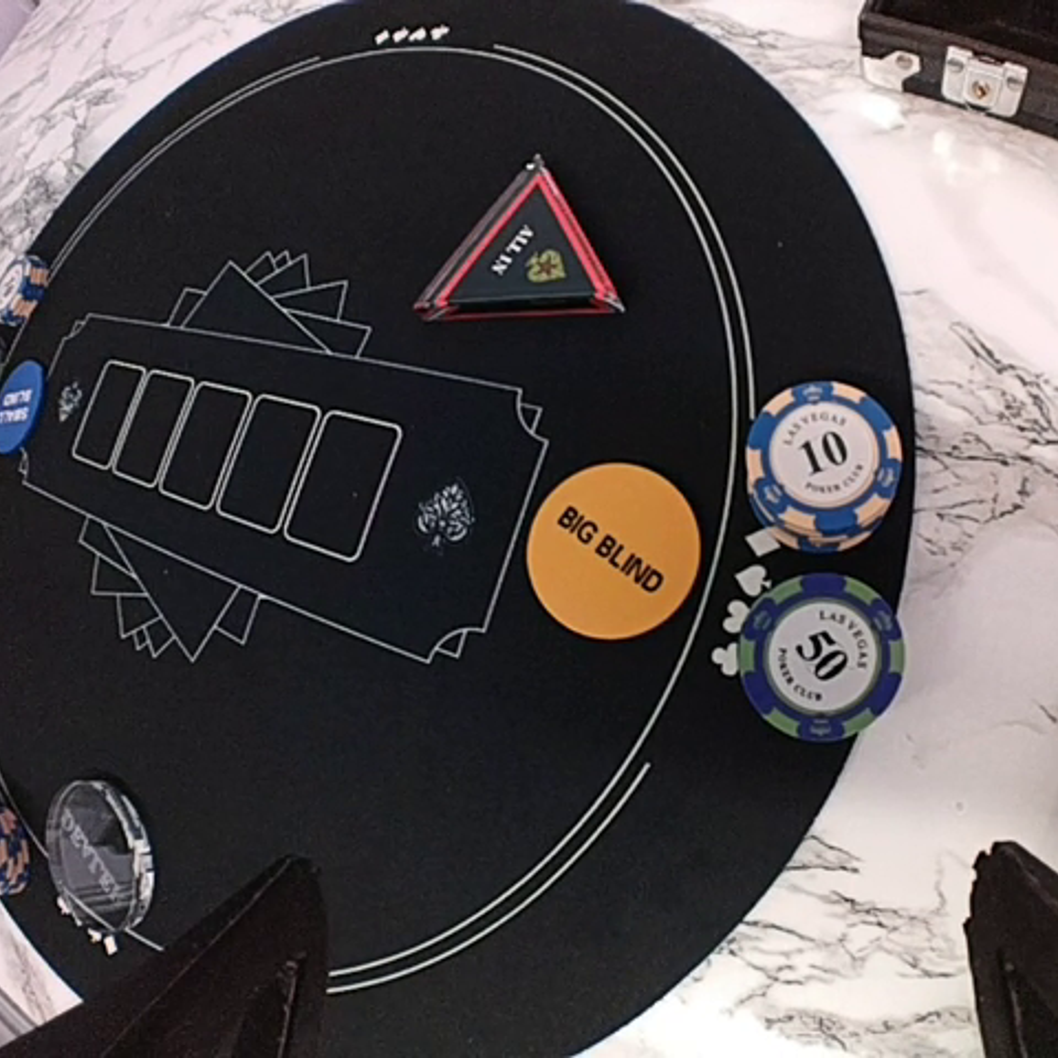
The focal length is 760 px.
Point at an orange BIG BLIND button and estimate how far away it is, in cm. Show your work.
Pixel: (613, 534)
Edges: (613, 463), (613, 638)
Size in pixels = 638 - 463 = 175 px
Actual size ~ 4.9 cm
Distance = focal length * actual size / size in pixels = 760 * 4.9 / 175 = 21.3 cm
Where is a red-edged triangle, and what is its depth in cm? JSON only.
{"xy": [525, 263], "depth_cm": 23.4}
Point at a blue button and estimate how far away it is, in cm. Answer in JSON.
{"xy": [23, 395], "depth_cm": 28.6}
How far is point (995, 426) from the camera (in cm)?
20.0
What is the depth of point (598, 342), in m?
0.227
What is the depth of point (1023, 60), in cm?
18.9
